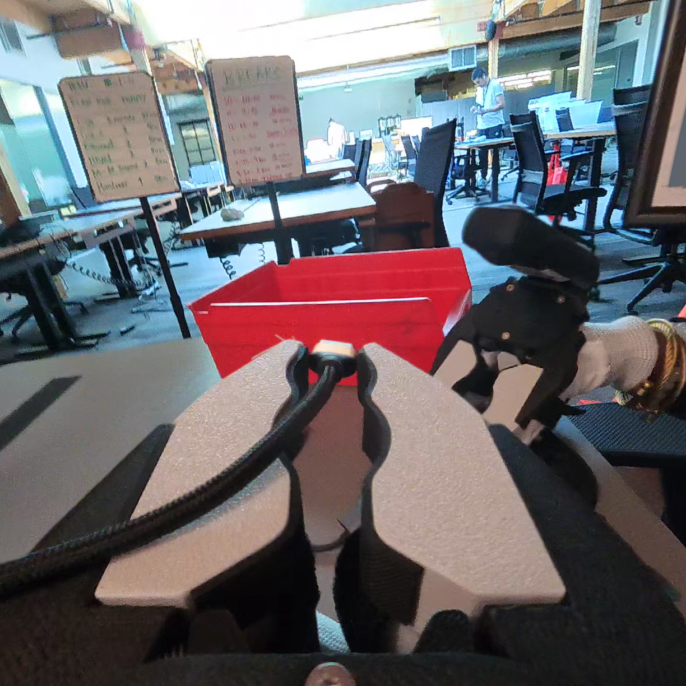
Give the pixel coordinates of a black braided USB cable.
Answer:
(170, 514)

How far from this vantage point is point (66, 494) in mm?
378

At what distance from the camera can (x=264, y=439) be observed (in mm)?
85

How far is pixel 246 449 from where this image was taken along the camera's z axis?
0.09m

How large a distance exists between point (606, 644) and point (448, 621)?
20mm

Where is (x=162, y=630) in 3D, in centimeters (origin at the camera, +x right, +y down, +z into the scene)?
(-2.4, 3.8, 5.5)

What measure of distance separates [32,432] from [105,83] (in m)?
1.20

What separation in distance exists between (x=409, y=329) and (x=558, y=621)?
15.19 inches

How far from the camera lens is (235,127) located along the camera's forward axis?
54.28 inches

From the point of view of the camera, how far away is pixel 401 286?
63.5cm

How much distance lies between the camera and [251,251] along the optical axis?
14.263ft

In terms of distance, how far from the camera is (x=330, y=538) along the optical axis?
0.29 metres

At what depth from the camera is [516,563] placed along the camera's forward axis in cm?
6.5

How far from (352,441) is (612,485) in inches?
7.83

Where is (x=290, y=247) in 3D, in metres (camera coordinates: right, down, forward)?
(-0.202, -0.344, 1.742)

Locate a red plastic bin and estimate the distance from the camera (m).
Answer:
[333, 310], 0.452 m
